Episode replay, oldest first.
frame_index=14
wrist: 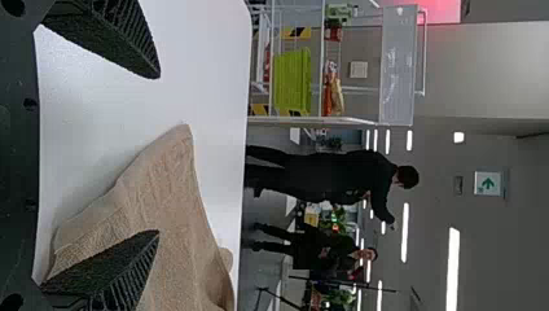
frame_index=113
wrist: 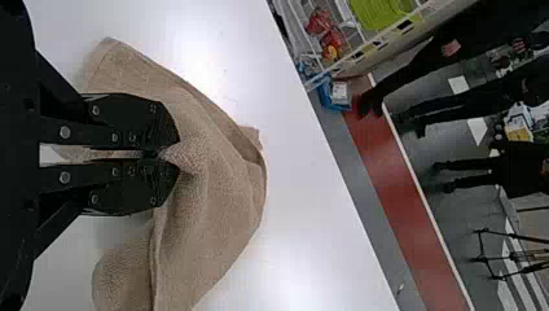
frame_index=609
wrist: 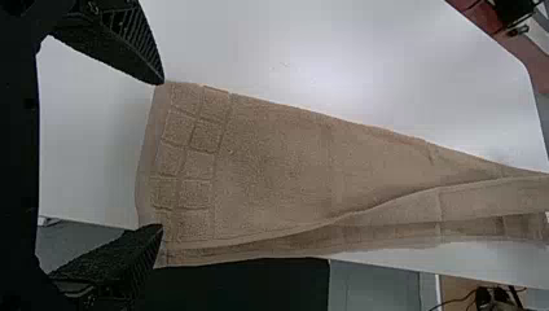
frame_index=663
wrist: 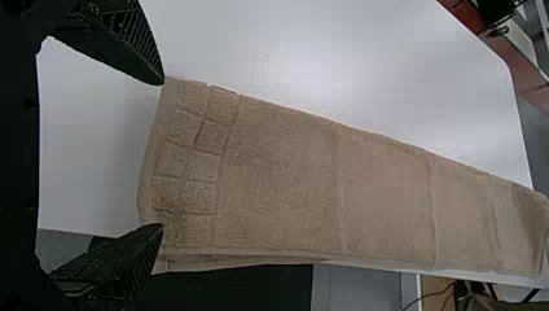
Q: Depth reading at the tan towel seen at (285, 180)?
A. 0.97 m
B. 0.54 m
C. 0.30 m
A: C.
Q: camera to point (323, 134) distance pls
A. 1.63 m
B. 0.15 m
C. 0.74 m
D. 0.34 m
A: D.
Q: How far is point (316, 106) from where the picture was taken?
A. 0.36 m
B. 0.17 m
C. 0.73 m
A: A.
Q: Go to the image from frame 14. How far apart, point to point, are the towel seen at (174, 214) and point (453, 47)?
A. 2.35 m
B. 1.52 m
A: A.
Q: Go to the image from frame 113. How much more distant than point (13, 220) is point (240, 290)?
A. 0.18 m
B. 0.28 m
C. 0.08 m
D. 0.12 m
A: B.
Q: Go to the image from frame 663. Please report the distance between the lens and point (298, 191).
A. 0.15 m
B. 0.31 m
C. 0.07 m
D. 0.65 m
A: B.
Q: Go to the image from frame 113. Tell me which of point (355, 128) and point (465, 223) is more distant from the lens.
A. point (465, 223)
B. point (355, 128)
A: A.
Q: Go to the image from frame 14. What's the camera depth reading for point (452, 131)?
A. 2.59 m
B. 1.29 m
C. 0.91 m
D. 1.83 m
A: A.
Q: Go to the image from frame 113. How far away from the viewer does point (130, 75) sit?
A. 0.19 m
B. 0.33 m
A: B.
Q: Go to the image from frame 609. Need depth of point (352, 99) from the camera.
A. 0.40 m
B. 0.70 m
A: A.
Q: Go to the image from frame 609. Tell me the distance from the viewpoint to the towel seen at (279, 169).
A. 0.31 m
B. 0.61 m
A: A.
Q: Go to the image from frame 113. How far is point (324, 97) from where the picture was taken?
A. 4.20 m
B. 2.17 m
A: B.
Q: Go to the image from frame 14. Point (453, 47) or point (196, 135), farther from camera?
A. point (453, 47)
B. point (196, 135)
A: A.
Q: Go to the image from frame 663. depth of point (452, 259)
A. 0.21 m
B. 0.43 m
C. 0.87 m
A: B.
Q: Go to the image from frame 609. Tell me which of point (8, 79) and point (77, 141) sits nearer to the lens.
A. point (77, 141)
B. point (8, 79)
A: B.
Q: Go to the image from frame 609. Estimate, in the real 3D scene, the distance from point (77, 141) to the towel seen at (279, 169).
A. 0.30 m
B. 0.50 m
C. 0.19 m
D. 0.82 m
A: C.
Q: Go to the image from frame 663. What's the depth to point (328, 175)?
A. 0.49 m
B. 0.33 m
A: B.
